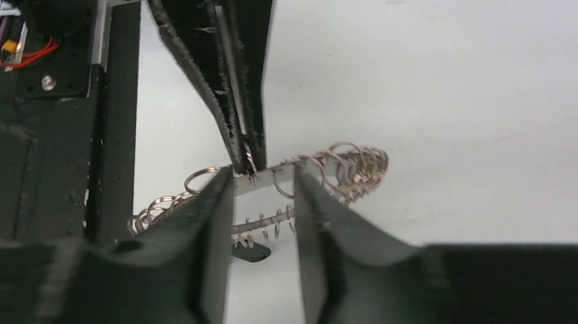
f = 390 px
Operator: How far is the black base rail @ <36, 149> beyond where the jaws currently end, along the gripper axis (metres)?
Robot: Close to 0.139 metres.
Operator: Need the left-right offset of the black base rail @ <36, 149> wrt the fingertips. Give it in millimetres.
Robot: From here, 222 millimetres to the left.
